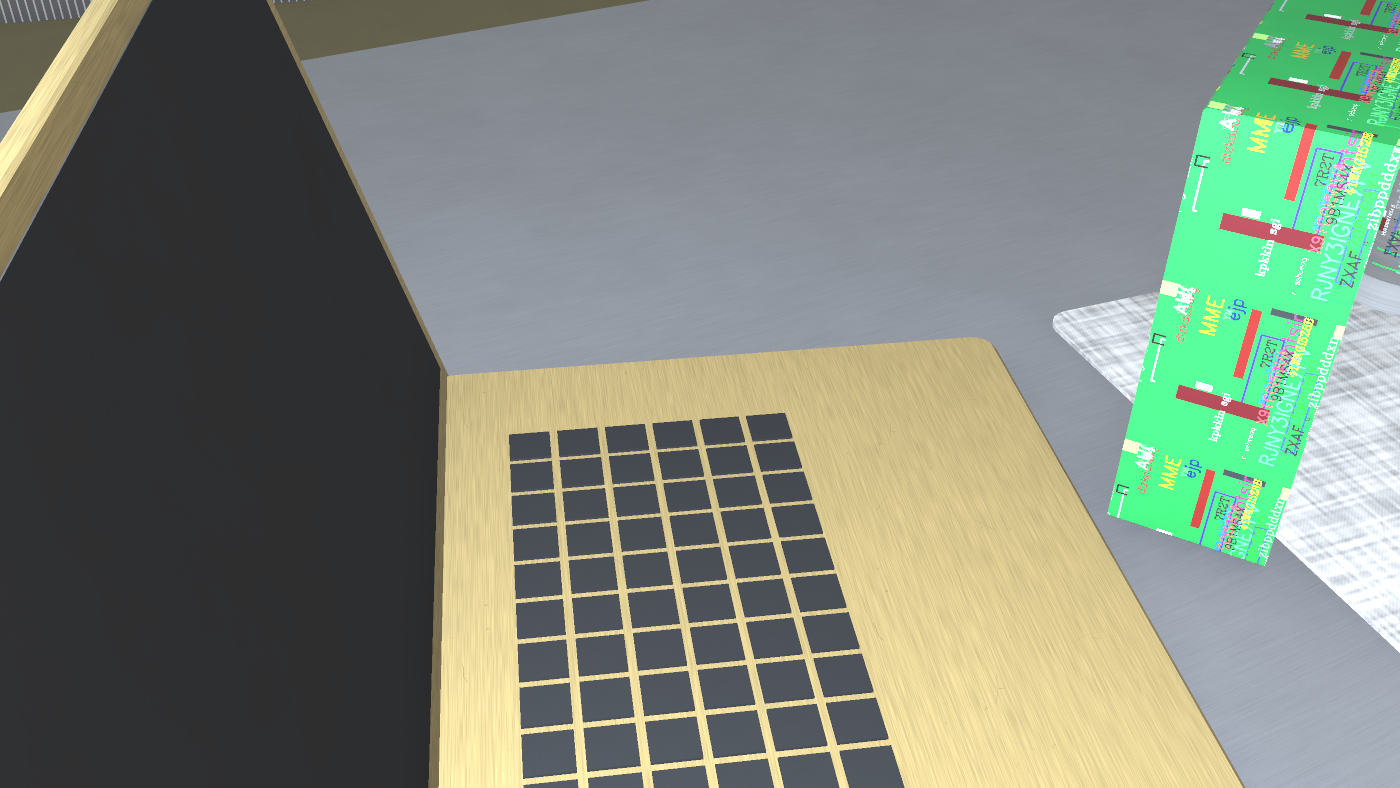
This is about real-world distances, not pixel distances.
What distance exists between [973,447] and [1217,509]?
93 mm

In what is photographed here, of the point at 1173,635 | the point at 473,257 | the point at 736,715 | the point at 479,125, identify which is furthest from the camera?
the point at 479,125

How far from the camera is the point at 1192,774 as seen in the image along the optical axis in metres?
0.405

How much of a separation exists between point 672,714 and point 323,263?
182mm

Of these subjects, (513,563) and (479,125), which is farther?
(479,125)

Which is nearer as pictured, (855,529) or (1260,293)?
(1260,293)

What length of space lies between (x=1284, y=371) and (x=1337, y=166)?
74mm

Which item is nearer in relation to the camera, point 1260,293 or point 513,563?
point 1260,293

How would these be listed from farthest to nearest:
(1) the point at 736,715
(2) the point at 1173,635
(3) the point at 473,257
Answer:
(3) the point at 473,257 → (2) the point at 1173,635 → (1) the point at 736,715

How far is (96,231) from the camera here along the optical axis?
0.929 ft

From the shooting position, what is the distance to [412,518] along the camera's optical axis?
0.454 meters

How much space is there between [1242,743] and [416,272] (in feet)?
1.390

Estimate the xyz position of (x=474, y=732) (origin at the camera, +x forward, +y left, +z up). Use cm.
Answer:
(41.6, 6.9, -10.4)

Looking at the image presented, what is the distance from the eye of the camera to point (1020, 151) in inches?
30.58

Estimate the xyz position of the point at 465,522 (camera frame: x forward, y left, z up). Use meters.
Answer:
(0.495, 0.086, -0.047)

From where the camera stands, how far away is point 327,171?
0.477m

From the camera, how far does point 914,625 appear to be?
454mm

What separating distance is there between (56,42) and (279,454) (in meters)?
3.070

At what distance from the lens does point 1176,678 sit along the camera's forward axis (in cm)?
43.6

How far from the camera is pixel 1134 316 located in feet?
2.068

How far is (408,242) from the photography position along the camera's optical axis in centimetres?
68.7

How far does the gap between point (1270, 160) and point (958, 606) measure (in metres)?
0.174

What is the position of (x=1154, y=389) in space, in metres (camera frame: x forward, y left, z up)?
(0.478, -0.160, 0.002)
